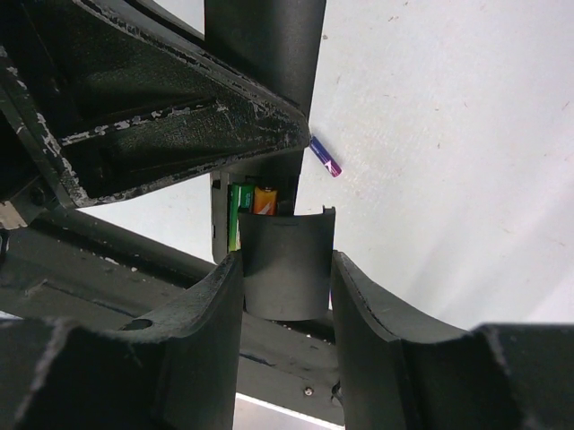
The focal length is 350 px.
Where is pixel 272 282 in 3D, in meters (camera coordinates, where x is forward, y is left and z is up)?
(0.143, 0.008, -0.027)

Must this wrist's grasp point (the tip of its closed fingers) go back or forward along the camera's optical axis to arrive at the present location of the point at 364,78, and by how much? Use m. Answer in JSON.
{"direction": "forward", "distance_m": 0.159}

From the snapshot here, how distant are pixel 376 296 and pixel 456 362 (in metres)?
0.05

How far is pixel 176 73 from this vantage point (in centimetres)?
11.1

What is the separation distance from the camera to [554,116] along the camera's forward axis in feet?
1.04

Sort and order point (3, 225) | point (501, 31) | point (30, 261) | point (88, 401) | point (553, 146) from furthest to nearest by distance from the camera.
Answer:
point (30, 261)
point (553, 146)
point (501, 31)
point (3, 225)
point (88, 401)

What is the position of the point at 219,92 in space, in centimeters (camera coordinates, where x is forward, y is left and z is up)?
(11.5, 2.4, 4.1)

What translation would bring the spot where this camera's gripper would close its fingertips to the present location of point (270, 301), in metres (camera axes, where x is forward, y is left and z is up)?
(-0.003, 0.007, -0.018)

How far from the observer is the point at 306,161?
1.107 ft

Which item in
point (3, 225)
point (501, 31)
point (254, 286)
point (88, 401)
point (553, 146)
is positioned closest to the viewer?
point (88, 401)

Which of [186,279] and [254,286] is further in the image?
[186,279]

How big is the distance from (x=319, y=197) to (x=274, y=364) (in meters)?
0.22

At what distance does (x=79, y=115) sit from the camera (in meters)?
0.11

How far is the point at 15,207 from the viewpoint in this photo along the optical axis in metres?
0.10

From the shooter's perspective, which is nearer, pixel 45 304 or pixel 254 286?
pixel 254 286

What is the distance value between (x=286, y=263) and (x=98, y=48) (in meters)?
0.10

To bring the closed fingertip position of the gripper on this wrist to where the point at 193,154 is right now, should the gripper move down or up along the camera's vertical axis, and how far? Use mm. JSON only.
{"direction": "up", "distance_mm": 39}

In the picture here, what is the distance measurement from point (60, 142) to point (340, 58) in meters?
0.26

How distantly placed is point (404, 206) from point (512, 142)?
114 millimetres

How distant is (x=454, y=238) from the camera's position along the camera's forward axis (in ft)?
1.19

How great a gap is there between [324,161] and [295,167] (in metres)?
0.19

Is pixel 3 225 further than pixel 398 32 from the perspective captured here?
No

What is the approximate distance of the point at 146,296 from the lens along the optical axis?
0.39 m

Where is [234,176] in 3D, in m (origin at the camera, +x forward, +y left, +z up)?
(0.143, 0.023, 0.016)

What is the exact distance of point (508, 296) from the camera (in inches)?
15.27

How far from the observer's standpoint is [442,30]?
293 mm

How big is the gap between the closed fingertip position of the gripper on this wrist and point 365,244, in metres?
0.23
